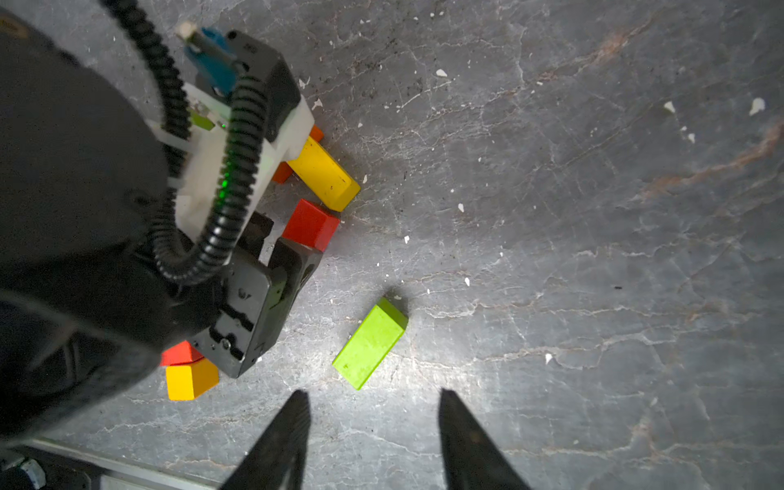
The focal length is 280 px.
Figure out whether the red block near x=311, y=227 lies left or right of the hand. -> left
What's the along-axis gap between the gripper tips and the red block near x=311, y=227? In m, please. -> 0.142 m
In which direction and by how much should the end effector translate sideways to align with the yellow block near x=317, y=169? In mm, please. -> 53 mm to the left
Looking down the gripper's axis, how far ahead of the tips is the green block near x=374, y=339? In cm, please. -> 9.7 cm
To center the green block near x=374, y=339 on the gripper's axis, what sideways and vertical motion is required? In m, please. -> 0.006 m to the left, then 0.067 m down
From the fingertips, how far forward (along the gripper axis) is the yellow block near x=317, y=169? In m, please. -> 0.162 m
